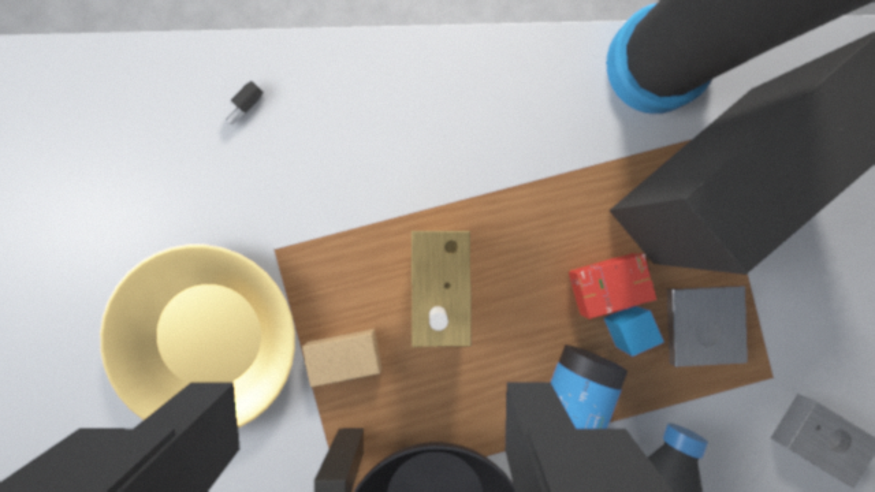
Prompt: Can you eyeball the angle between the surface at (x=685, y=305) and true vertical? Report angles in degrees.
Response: 90°

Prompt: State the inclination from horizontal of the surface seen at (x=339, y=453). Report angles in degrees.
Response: 90°

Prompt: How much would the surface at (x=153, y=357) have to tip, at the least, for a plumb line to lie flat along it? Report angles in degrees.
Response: 65°

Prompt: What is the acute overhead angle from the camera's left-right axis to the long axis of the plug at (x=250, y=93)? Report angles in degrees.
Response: 46°

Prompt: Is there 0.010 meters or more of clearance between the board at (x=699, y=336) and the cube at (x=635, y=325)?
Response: yes

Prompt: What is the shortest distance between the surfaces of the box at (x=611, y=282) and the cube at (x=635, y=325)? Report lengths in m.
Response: 0.005 meters

